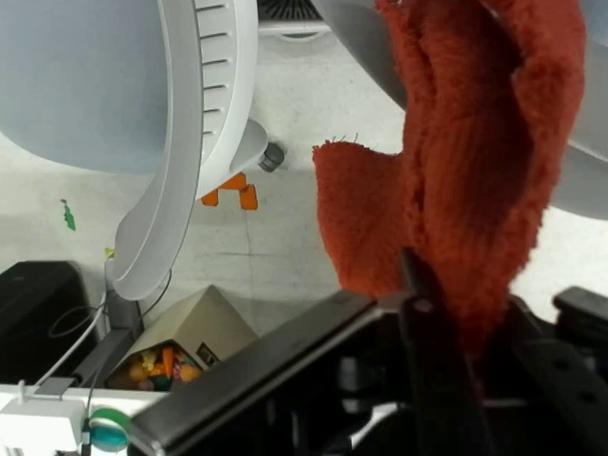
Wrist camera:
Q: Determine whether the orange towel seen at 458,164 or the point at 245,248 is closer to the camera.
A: The orange towel seen at 458,164.
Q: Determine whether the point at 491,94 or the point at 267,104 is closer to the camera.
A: The point at 491,94.
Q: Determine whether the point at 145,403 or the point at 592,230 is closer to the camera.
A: The point at 145,403.
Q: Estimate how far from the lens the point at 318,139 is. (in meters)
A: Approximately 1.33 meters.
